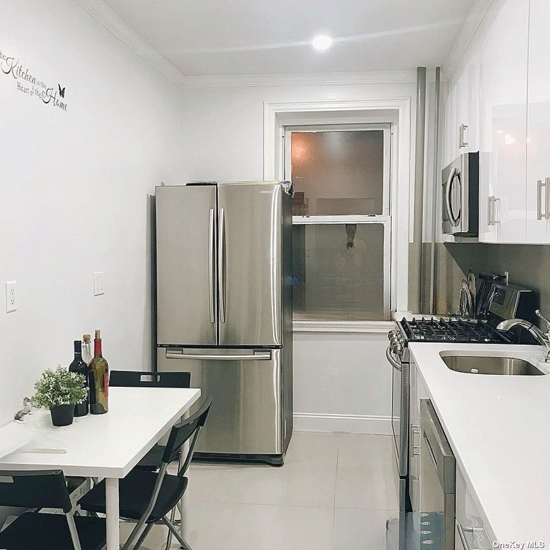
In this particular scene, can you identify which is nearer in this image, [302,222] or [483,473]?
[483,473]

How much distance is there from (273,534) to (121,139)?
7.25 feet

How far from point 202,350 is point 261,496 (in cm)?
97

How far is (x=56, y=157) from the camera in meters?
2.66

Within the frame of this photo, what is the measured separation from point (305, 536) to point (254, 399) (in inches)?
41.8

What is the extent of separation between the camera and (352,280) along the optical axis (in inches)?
180

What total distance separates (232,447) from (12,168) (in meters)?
2.27

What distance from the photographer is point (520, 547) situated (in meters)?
0.96

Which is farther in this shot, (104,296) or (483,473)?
(104,296)

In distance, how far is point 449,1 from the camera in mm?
3029

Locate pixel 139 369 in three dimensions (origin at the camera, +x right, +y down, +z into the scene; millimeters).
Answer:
(-826, 574, 3707)

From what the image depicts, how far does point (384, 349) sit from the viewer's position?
443 cm

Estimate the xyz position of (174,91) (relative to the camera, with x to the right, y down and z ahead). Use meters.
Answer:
(-0.71, -1.29, 4.29)

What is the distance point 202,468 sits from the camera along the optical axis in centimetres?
381

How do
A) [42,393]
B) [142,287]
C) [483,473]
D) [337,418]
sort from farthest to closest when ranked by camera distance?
[337,418], [142,287], [42,393], [483,473]

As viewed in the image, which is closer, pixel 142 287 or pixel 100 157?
pixel 100 157

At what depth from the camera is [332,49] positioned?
377cm

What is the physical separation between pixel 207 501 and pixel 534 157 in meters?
2.41

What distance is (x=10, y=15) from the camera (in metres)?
2.30

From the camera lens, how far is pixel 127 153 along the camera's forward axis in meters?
3.45

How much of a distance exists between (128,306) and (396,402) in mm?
1719

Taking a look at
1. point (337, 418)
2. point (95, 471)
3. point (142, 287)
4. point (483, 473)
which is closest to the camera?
point (483, 473)

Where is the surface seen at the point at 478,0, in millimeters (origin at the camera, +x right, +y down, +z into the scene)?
(979, -1320, 2932)
